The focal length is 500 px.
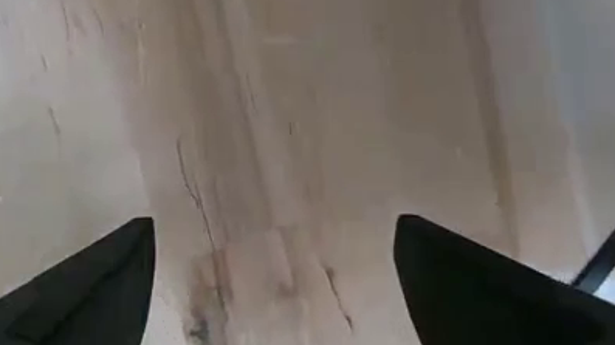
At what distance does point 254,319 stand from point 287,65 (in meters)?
0.081

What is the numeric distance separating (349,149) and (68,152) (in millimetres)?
90

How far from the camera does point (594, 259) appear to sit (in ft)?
0.782

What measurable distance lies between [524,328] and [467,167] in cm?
13.3

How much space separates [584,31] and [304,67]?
142mm

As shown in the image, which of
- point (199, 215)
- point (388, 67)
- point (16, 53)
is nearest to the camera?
point (16, 53)

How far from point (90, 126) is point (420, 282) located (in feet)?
0.305

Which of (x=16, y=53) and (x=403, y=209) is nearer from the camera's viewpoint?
(x=16, y=53)

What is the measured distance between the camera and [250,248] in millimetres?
157

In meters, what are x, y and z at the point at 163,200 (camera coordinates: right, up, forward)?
(-0.042, -0.008, 0.142)

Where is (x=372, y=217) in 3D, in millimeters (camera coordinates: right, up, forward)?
(22, -15, 179)

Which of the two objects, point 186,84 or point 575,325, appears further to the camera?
point 186,84

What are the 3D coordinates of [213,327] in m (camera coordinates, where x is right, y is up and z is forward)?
(-0.029, -0.047, 0.151)

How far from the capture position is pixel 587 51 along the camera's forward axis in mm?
235

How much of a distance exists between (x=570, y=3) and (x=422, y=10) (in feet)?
0.270

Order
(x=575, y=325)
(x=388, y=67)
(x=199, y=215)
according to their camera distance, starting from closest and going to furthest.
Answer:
(x=575, y=325)
(x=199, y=215)
(x=388, y=67)

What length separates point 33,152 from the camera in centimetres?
12.4

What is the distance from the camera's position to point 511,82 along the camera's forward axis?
0.697 ft

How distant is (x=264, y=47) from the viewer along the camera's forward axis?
0.157 m

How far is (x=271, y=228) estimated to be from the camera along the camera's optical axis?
0.525 feet

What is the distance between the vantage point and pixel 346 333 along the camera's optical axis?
0.175 m

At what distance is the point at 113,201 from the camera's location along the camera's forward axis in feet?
0.444

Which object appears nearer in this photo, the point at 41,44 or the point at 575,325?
the point at 575,325
